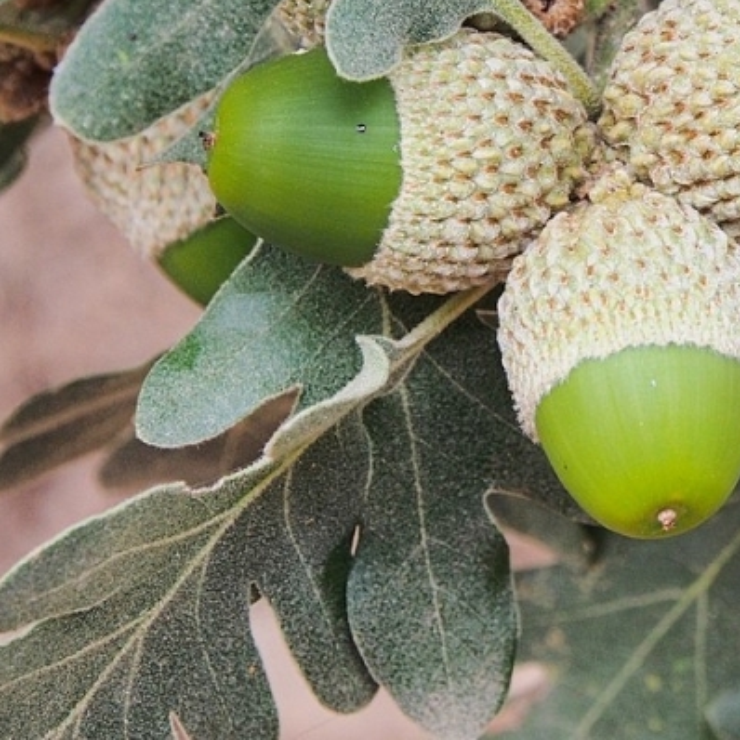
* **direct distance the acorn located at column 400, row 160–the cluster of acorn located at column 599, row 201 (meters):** 0.015
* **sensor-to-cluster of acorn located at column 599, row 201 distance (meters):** 0.166
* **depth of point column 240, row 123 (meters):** 0.162
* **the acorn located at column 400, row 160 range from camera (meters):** 0.161
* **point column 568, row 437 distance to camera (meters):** 0.159
